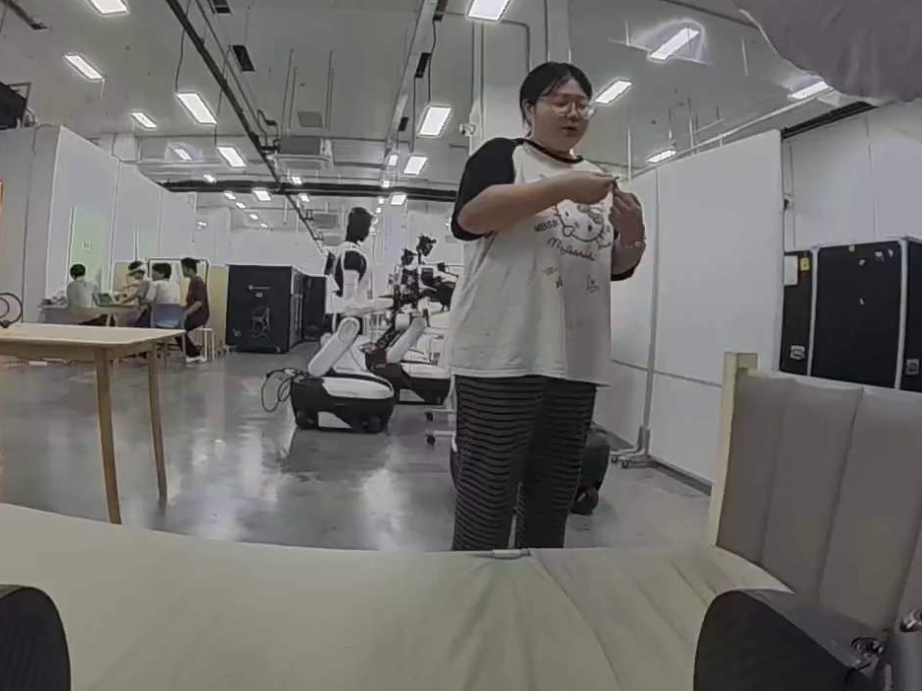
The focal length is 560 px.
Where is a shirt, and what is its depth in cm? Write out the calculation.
Position in the image: (532, 299)
Endpoints: (465, 257), (610, 264)
Span in pixels = √((610 - 465)² + (264 - 257)²) = 145 px
Real span ≈ 36.9 cm
Distance from the camera = focal length · real span / span in pixels = 560 · 36.9 / 145 = 142.5 cm
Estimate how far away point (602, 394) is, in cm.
367.9
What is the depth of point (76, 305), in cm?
590.4
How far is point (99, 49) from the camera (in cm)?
673.7
